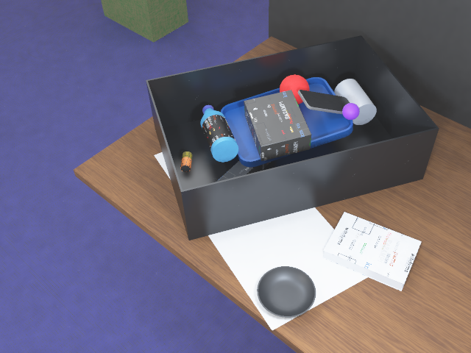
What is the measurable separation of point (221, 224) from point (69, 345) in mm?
1155

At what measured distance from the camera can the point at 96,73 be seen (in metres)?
3.258

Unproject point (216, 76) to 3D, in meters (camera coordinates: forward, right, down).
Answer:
(1.456, -0.050, -0.266)

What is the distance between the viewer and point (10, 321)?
2.168 metres

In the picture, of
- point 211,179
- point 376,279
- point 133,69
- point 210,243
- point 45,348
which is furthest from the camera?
point 133,69

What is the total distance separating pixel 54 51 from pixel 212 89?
2.283m

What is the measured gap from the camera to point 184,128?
5.001 ft

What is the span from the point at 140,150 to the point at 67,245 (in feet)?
3.670

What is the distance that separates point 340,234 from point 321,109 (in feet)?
1.067

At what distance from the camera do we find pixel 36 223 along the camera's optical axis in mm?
2500

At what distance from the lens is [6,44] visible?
137.94 inches

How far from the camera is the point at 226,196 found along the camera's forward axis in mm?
1195

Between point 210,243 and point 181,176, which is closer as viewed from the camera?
point 210,243

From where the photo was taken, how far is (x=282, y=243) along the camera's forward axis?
4.103ft

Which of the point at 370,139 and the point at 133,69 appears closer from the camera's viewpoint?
the point at 370,139

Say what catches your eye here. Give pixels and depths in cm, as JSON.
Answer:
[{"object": "battery", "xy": [186, 162], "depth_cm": 139.9}, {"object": "bottle", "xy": [218, 134], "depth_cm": 133.1}]

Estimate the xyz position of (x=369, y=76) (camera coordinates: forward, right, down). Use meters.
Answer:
(1.509, 0.368, -0.273)

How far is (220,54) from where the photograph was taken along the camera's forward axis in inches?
131.78
